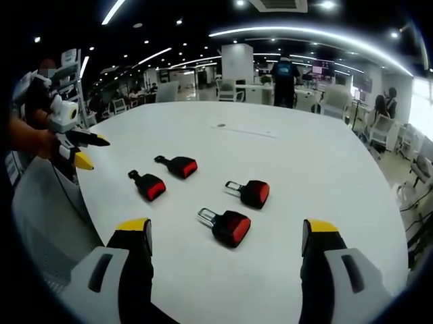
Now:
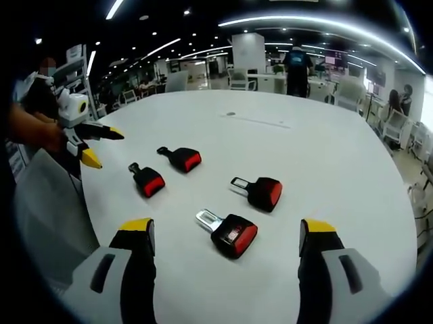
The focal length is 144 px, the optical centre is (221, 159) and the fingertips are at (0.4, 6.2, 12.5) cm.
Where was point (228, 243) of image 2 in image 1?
[227, 233]
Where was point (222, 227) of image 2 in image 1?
[220, 221]
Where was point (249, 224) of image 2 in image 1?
[244, 218]
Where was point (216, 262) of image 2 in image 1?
[216, 253]
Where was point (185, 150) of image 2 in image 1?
[182, 158]
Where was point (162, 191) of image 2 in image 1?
[163, 195]
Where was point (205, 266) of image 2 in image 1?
[207, 256]
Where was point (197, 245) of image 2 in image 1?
[199, 238]
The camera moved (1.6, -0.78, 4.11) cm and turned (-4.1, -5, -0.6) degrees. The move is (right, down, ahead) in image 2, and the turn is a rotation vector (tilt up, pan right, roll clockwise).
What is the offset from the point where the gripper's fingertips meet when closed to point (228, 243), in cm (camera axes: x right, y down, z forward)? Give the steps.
In image 1: (227, 233)
Lens distortion: too large to triangulate
Estimated depth: about 15.2 cm
Right of the camera: about 0.9 cm
Down from the camera: about 10.2 cm
Offset = (right, down, depth) - fingertips = (0.9, 10.2, 15.2) - (0.4, 6.2, 12.5) = (0.5, 4.0, 2.7) cm
Is that point where the fingertips would close? no
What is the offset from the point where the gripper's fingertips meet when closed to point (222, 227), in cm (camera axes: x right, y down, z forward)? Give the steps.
In image 1: (220, 221)
Lens distortion: small
Corrected for the turn = (220, 221) rotated by (4.1, 5, 0.6) degrees = (232, 209)
Shift in y = 209 - 227 = -18 px
Pixels from centre = 209 - 159 = 50 px
Depth = (focal length * move down - pixels from centre * move ahead) / shift = (144 * (-0.78) - 50 * 4.11) / (-18) = (-112.32 - 205.5) / (-18) = -317.82 / (-18) = 17.7 cm
Right of the camera: about 0.1 cm
Down from the camera: about 9.1 cm
Offset = (right, down, depth) - fingertips = (0.1, 9.1, 17.7) - (0.4, 6.2, 12.5) = (-0.3, 2.9, 5.2) cm
Is that point where the fingertips would close? no
